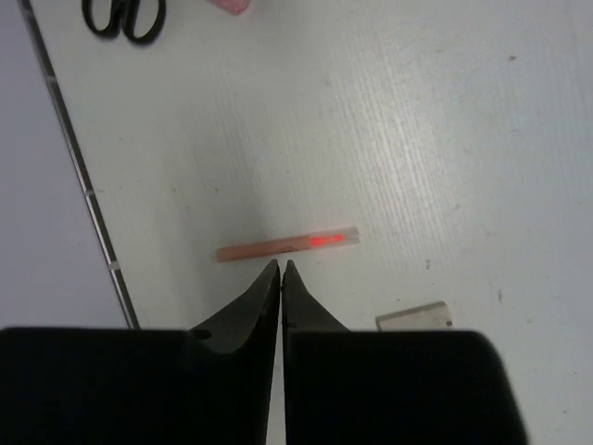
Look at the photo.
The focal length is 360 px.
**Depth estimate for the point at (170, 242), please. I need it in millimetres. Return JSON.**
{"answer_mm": 301}

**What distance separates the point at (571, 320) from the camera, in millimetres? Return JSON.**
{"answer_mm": 280}

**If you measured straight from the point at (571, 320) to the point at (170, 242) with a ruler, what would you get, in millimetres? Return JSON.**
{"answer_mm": 326}

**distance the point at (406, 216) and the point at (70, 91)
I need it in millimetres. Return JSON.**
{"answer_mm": 288}

